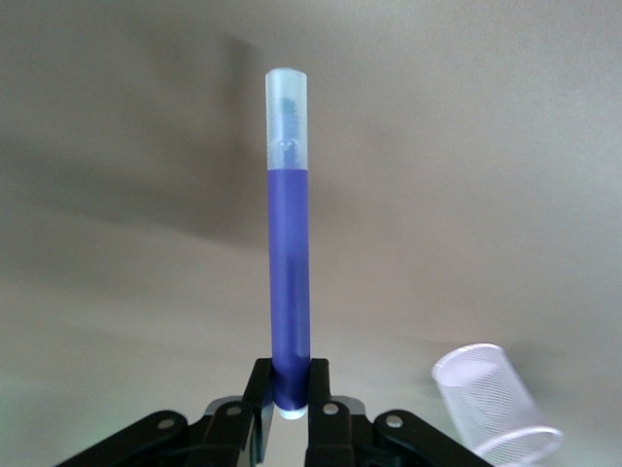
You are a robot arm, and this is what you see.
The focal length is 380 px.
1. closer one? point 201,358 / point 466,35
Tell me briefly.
Weighing point 201,358 against point 466,35 for camera distance, the nearer is point 466,35.
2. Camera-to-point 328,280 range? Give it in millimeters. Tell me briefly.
Point 328,280 appears at a camera distance of 304 mm.
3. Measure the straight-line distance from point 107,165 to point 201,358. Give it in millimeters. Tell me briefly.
The distance separating point 107,165 and point 201,358 is roughly 197 mm.
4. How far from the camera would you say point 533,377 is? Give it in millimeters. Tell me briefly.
The estimated depth of point 533,377 from the camera is 468 mm.
